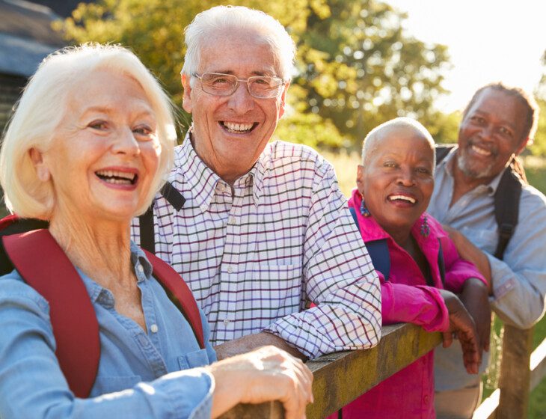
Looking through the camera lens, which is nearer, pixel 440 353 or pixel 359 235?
pixel 359 235

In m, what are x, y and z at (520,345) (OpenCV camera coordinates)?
(1.38, 0.75, 3.52)

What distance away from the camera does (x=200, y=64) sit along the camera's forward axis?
2.38 meters

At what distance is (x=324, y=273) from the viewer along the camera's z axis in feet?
7.46

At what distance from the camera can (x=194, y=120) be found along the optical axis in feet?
8.05

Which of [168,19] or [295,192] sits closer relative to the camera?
[295,192]

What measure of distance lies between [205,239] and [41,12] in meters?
16.6

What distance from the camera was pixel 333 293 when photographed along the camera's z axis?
2209 mm

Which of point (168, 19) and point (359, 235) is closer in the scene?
point (359, 235)

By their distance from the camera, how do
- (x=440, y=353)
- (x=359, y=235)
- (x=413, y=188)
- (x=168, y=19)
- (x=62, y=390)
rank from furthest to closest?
(x=168, y=19), (x=440, y=353), (x=413, y=188), (x=359, y=235), (x=62, y=390)

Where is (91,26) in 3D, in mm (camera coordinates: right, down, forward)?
(-3436, -3464, 11992)

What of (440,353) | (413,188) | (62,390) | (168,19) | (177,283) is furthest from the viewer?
(168,19)

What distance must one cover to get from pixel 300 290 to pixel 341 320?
0.30 m

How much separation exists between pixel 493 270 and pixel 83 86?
7.73 feet

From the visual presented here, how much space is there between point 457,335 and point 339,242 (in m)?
0.82

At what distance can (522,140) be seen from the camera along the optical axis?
3.70 m

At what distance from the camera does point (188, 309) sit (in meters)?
1.72

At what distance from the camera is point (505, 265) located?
126 inches

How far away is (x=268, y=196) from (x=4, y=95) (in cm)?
1092

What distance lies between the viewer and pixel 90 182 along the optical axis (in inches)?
58.1

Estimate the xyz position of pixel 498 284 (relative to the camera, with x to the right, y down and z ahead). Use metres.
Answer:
(1.13, 0.38, 3.16)

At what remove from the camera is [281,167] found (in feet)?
8.15

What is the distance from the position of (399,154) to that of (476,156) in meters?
0.91
